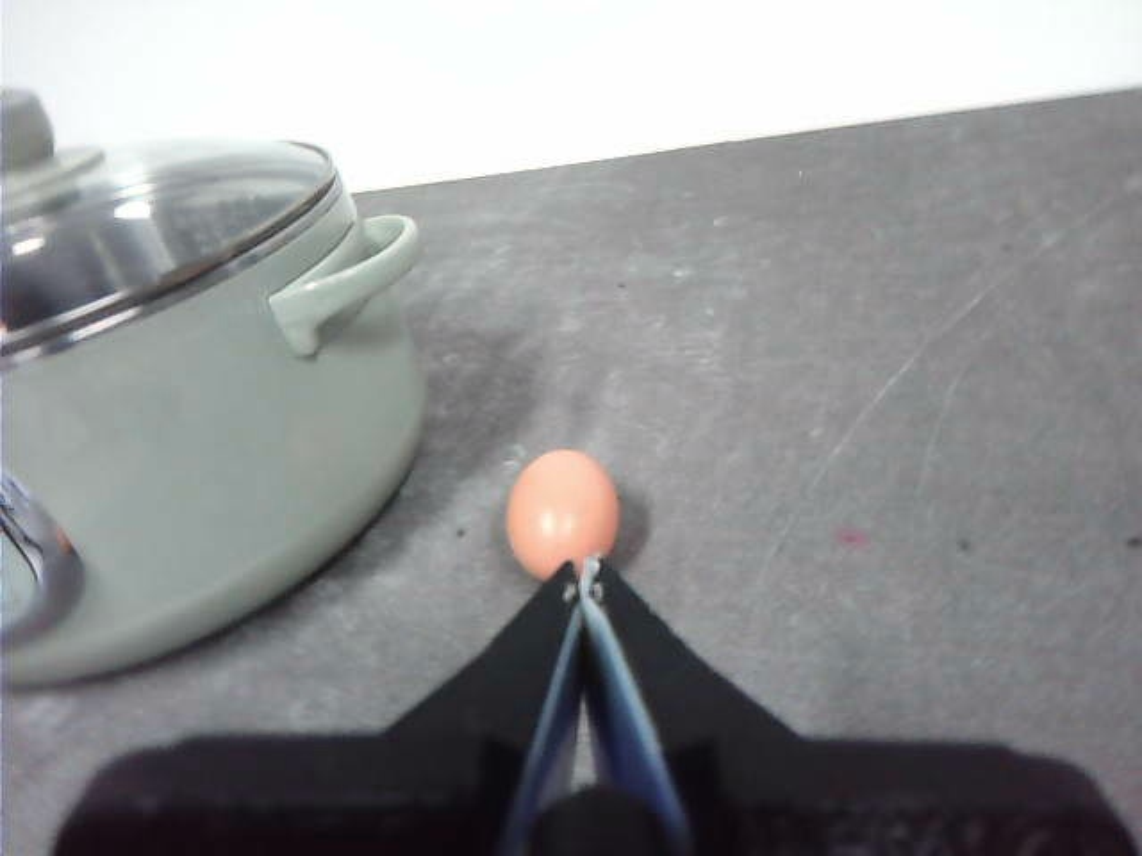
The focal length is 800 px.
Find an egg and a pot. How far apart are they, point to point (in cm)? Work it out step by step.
Egg: at (564, 512), depth ≈ 29.0 cm
Pot: at (179, 464), depth ≈ 26.3 cm
Difference in the image plane ≈ 12.6 cm
Depth difference = 29.0 − 26.3 = 2.7 cm
Total distance = √(difference in the image plane² + depth difference²) = √(12.6² + 2.7²) = 12.9 cm
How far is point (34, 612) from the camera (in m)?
0.258
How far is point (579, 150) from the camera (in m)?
0.777
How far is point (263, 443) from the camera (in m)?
0.281
